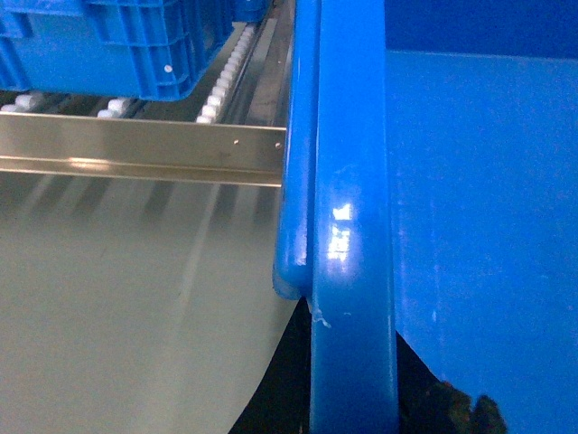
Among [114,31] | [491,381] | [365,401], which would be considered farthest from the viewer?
[114,31]

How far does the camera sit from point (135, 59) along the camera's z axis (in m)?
0.516

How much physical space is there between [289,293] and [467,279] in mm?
186

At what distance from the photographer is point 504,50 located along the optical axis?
27.0 centimetres

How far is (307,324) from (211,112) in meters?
0.561

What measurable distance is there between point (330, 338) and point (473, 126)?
0.794 ft

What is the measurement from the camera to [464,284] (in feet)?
0.742

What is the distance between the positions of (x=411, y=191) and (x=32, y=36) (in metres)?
0.564

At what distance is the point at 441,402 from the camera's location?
0.060 meters

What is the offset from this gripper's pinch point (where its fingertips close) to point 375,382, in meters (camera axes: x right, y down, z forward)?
(0.005, 0.005, -0.036)

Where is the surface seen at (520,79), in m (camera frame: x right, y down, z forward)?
(0.164, -0.108, 0.269)

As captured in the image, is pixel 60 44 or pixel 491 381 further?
pixel 60 44

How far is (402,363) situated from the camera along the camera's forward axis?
64 mm

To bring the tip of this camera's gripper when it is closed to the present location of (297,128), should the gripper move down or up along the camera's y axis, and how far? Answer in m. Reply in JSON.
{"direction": "up", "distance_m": 0.044}

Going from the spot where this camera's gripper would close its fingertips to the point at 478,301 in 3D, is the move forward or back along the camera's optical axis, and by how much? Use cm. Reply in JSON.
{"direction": "forward", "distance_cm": 12.3}

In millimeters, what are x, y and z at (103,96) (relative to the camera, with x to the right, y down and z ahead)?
(-316, -209, 589)

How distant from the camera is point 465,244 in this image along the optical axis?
0.234 metres

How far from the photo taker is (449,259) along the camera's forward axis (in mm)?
231

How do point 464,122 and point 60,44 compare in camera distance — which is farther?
point 60,44

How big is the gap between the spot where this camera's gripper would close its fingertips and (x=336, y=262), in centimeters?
3.4

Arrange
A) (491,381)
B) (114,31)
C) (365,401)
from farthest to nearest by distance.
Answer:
(114,31) > (491,381) > (365,401)

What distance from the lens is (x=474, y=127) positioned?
0.844 feet

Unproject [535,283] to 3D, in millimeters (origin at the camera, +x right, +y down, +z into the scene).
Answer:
(148, 37, 228)

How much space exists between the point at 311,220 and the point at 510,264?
0.677 feet

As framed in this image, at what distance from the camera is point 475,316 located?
0.219 meters

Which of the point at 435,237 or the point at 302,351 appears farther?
the point at 435,237

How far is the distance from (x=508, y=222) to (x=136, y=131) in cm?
45.8
